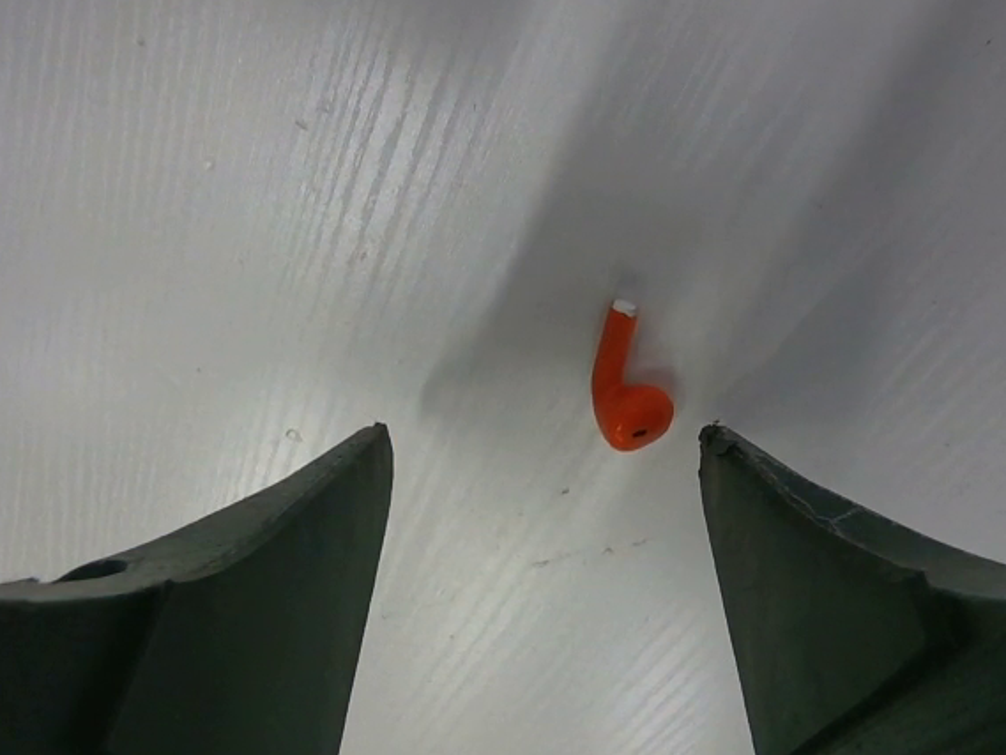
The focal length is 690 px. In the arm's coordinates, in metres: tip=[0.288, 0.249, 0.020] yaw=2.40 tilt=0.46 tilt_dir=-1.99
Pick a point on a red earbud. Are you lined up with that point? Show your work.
Red earbud: at (633, 412)
Spot straight below the gripper: (552, 414)
Error right in the image ≈ 0.019 m
Error up in the image ≈ 0.006 m
Image right, in the arm's axes = (cos(yaw), sin(yaw)) = (cos(2.40), sin(2.40)) = (-0.737, 0.675)
Image up, in the arm's axes = (-sin(yaw), cos(yaw)) = (-0.675, -0.737)
Move = error right · image right + error up · image up = 0.019 · (-0.737, 0.675) + 0.006 · (-0.675, -0.737) = (-0.018, 0.008) m
Goal = tip + move = (0.288, 0.249) + (-0.018, 0.008) = (0.270, 0.257) m
Length of the move = √((-0.018)² + 0.008²) = 0.01970 m
Lined up (within 0.02 m)? 0.01970 < 0.02, so yes
